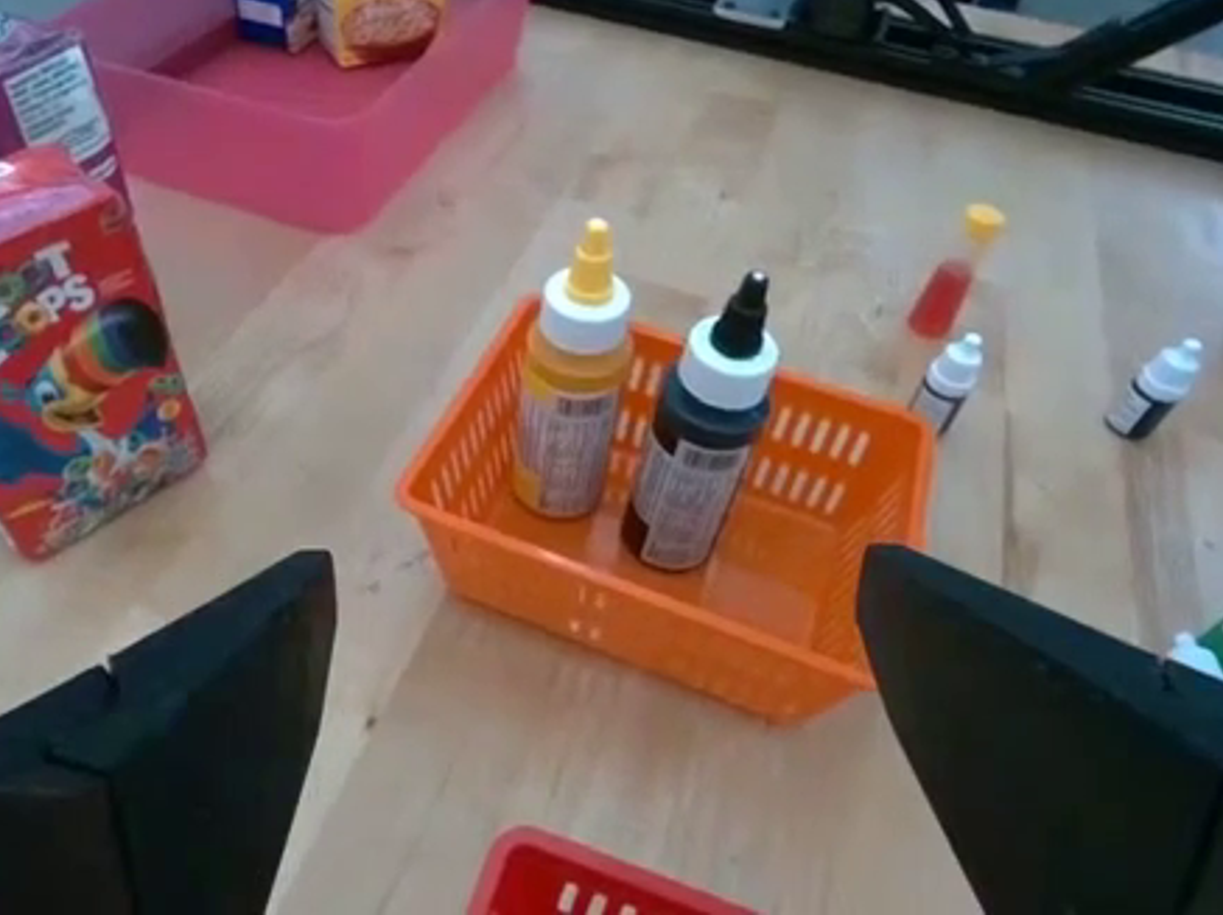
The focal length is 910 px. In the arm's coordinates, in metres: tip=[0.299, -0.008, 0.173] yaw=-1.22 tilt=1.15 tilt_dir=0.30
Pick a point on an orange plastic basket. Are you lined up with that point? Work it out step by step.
Orange plastic basket: at (684, 566)
Going straight down, the gripper lands: below the image
Offset right in the image ≈ 0.069 m
Offset up in the image ≈ 0.129 m
Image right, in the arm's axes = (cos(yaw), sin(yaw)) = (cos(-1.22), sin(-1.22)) = (0.344, -0.939)
Image up, in the arm's axes = (-sin(yaw), cos(yaw)) = (0.939, 0.344)
Move = offset right × image right + offset up × image up = 0.069 × (0.344, -0.939) + 0.129 × (0.939, 0.344) = (0.145, -0.020) m
New position = tip + move = (0.299, -0.008) + (0.145, -0.020) = (0.444, -0.028) m
Distance to move = √(0.145² + (-0.020)²) = 0.146 m
Lined up (within 0.02 m)? 0.146 ≥ 0.02, so no
